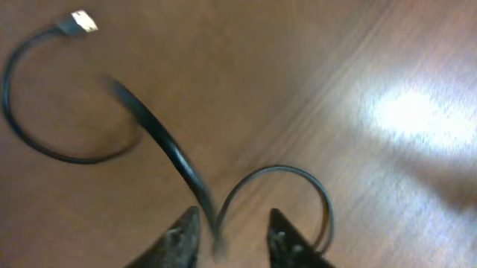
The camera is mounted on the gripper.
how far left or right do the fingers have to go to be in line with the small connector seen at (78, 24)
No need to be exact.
Looks like 17 cm left.
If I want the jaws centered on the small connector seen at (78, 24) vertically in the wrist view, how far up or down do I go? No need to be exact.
I'd say 6 cm up.
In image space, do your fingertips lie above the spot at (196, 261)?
Yes.
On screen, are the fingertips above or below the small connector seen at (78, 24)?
In the 2D image, the fingertips are below the small connector seen at (78, 24).
